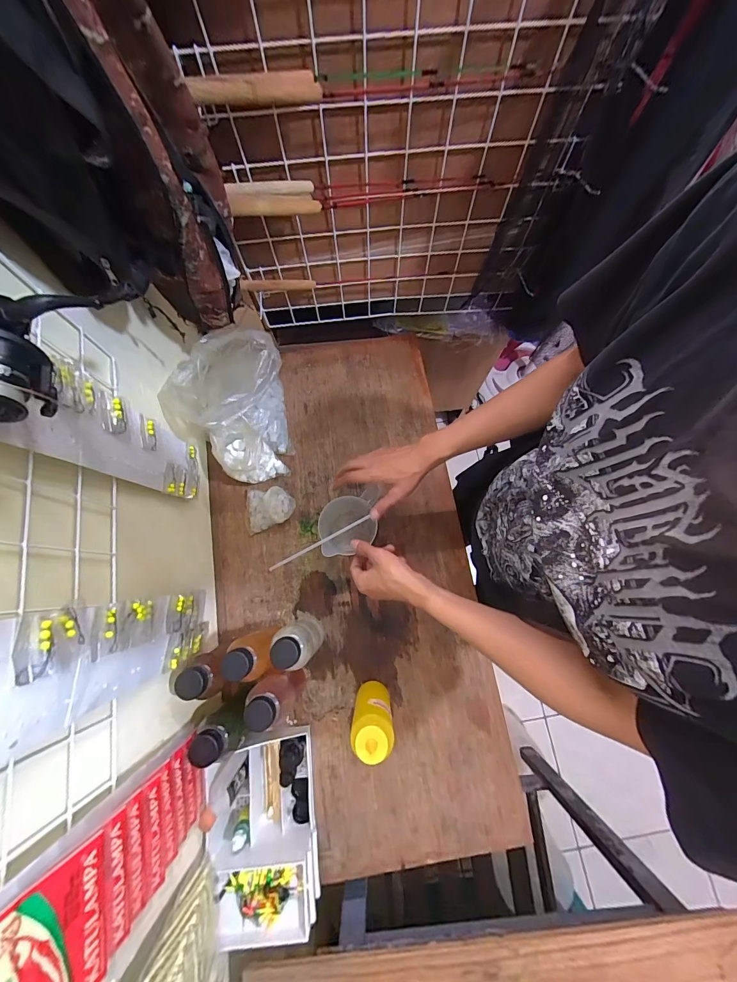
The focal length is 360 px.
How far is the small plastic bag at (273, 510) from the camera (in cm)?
72.9
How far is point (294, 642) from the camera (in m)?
0.555
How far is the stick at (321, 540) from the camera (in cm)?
62.4
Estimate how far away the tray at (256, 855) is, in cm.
56.7
